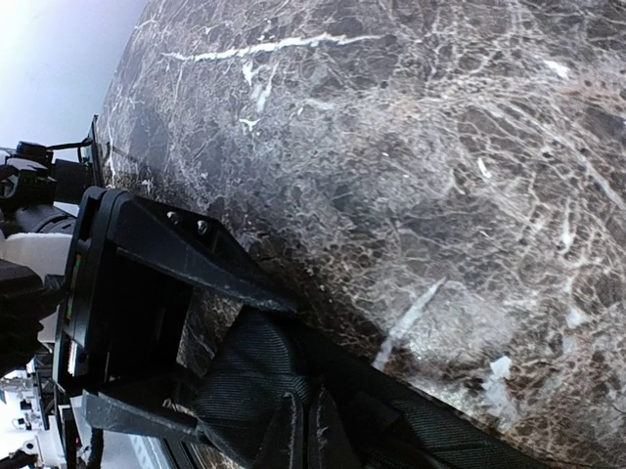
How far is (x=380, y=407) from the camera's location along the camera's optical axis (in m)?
0.092

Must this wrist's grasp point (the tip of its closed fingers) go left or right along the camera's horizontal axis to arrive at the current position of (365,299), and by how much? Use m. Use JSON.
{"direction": "right", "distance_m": 0.020}

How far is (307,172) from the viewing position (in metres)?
0.135

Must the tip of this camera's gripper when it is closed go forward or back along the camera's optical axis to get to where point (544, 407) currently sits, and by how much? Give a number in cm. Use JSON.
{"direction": "back", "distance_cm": 2.7}

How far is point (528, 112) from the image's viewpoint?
0.078 m

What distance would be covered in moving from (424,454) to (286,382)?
0.158 ft

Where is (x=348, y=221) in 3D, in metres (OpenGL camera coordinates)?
(0.016, 0.005, -0.119)

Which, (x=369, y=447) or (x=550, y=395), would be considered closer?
(x=550, y=395)

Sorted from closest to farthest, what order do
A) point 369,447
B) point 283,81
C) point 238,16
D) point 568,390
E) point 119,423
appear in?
point 568,390 < point 369,447 < point 119,423 < point 283,81 < point 238,16

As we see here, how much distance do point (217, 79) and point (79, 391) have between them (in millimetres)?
198

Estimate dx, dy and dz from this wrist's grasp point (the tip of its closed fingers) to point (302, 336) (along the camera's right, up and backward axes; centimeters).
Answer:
(-0.1, 1.6, -2.2)

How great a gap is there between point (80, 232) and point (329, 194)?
0.105 metres

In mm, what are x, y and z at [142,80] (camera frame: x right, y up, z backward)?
(-189, 181, -332)

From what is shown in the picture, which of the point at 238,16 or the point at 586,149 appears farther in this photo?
the point at 238,16

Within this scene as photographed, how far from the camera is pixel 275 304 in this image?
0.354ft

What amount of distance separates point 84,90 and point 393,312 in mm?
671

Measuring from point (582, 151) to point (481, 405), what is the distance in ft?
0.250

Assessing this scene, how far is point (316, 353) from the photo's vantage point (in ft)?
0.364

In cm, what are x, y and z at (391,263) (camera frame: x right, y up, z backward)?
(2.8, -0.9, -10.5)

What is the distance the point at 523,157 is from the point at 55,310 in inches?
7.26

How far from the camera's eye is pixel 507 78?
82 millimetres

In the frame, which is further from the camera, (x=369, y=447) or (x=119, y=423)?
(x=119, y=423)

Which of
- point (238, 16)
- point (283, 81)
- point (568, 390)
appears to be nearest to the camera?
point (568, 390)

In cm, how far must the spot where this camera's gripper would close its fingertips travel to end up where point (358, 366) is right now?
2.3

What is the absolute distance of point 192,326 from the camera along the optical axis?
0.612 feet

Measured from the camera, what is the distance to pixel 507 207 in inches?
3.22

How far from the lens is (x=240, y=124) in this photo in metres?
0.173
